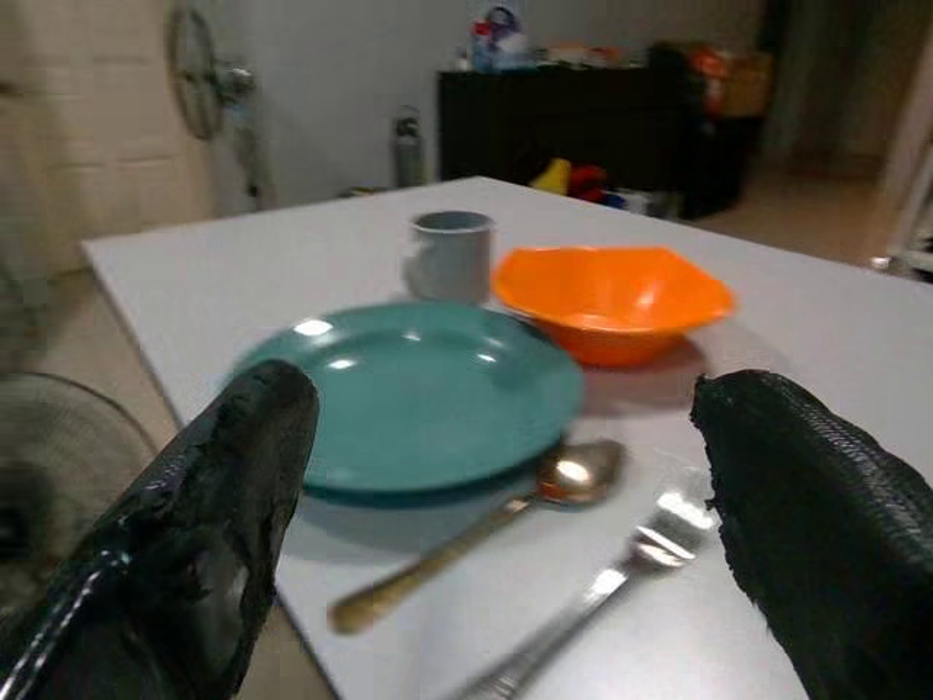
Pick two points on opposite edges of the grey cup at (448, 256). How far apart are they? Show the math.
Physical size: about 7.2 cm
Edge pixels: (412, 254), (491, 259)
Size in the image = sqrt((491 - 412)^2 + (259 - 254)^2) = 79 px
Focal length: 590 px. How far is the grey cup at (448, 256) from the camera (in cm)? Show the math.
Distance from the camera = focal length * physical size / size in the image = 590 * 7.2 / 79 = 53.8 cm
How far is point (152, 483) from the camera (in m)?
0.062
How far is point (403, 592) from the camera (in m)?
0.275
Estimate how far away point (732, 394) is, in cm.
8.9
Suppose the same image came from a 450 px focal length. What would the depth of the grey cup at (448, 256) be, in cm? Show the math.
Distance from the camera = focal length * physical size / size in the image = 450 * 7.2 / 79 = 41.0 cm
